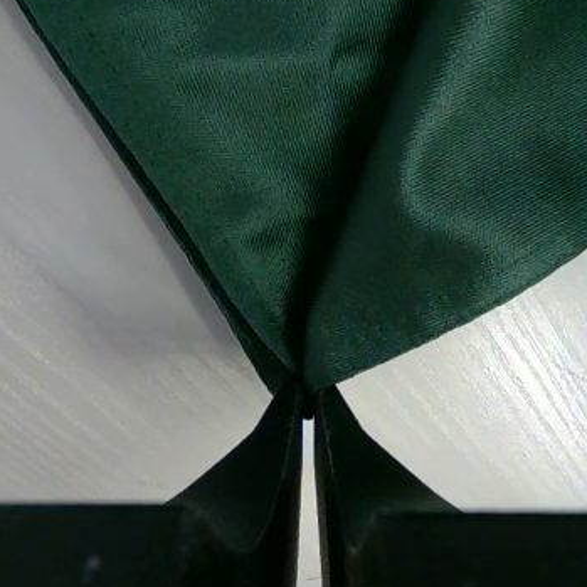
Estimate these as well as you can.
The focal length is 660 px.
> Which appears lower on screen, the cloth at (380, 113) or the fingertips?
the fingertips
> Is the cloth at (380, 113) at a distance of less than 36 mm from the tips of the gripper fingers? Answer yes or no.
no
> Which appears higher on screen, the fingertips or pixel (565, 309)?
pixel (565, 309)
